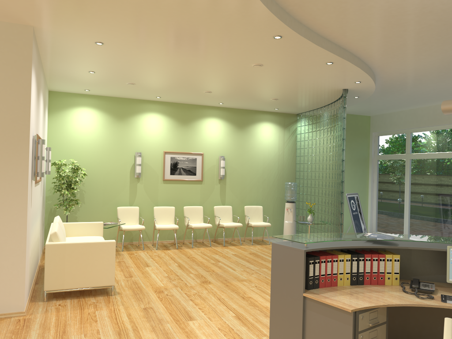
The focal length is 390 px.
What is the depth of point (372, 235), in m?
3.865
